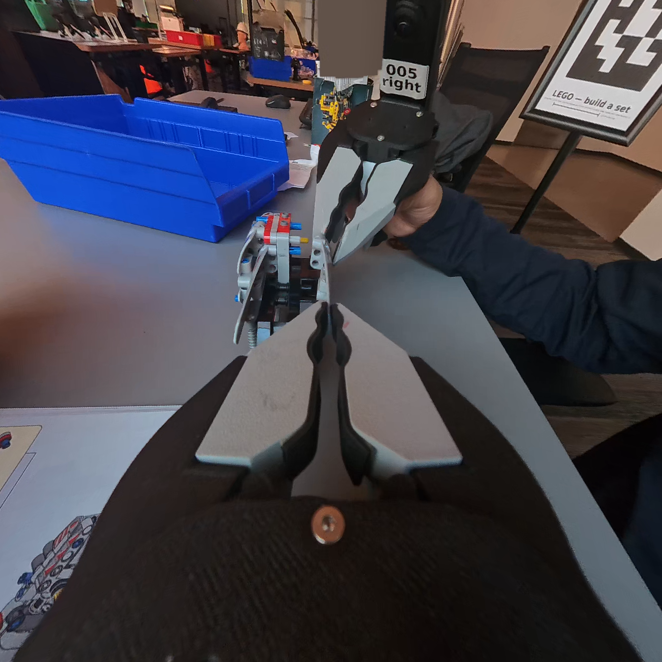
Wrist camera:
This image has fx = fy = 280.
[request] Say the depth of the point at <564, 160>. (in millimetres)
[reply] Roughly 722 mm.
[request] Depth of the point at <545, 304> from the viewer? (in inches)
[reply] Roughly 12.6 in.
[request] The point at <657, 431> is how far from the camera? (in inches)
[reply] Roughly 8.6 in.
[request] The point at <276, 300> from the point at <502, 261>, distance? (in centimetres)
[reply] Roughly 27.5 cm.
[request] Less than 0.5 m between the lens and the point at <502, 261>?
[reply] Yep.
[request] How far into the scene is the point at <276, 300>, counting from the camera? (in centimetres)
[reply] Roughly 18.3 cm.
